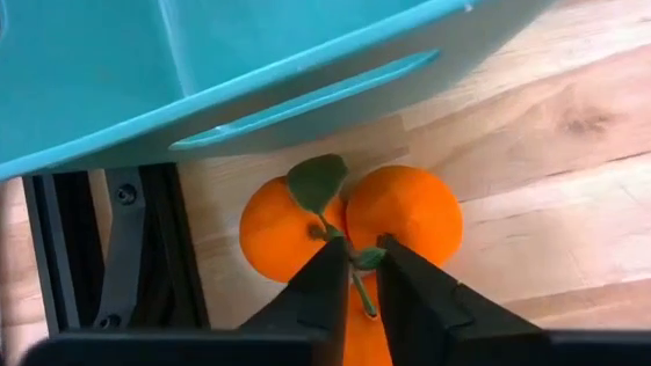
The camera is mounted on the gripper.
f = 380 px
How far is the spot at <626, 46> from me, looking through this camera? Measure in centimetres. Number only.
14.3
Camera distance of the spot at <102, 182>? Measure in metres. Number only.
0.200
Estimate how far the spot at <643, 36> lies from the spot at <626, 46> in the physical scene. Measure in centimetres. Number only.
0.7
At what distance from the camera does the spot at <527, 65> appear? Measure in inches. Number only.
6.0
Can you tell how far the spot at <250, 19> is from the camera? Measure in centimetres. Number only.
17.8
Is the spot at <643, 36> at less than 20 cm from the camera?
Yep.
